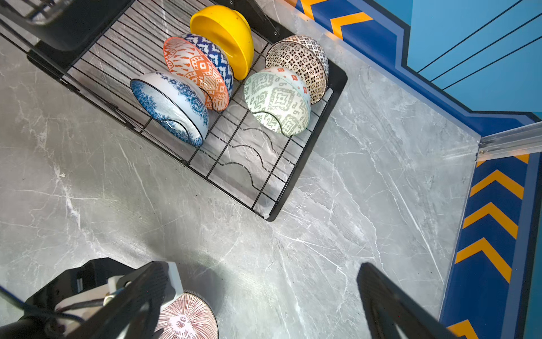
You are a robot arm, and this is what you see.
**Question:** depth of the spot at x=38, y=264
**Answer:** 28.1 cm

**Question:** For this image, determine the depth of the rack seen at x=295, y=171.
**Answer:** 32.3 cm

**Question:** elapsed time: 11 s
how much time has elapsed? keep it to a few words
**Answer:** 11 s

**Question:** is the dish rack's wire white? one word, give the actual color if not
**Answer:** Black

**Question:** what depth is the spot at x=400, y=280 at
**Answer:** 37.0 cm

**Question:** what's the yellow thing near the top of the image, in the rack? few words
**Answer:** a yellow bowl

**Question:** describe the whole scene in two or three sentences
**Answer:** A black wire rack holding several patterned bowls and a yellow one sits on a grey marble-look surface. Another patterned dish is at the bottom left, partly hidden by dark gripper parts. Blue panels with yellow-orange chevrons run along the right side.

